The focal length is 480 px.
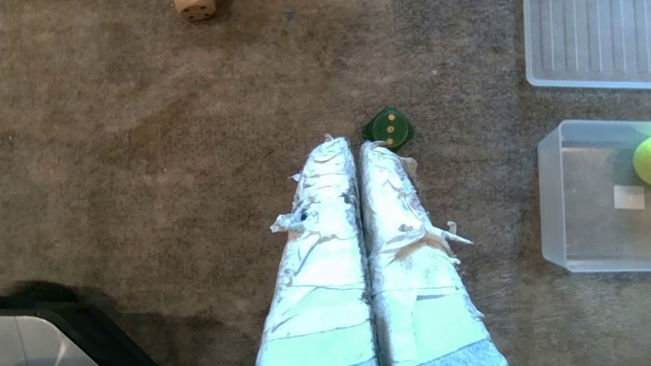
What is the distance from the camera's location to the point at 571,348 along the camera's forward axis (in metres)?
0.635

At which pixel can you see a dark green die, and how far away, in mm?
(390, 129), 608 mm

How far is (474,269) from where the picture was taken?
0.642 m

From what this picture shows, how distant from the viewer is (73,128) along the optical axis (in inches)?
25.77

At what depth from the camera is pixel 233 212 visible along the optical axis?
64.6 centimetres

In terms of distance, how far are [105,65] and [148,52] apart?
0.203 ft

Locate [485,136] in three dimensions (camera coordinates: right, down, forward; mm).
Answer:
(217, -62, 663)

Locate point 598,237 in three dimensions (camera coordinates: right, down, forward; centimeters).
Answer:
(36.3, 7.3, 65.0)

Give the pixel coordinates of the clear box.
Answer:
(581, 212)

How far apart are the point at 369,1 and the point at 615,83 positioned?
1.172 ft

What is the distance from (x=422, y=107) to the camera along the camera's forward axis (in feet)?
2.186

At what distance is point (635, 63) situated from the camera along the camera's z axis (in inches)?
26.53

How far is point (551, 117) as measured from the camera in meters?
0.668

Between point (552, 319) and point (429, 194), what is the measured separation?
0.748 feet

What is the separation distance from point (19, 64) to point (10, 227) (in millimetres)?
228

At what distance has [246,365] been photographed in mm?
620
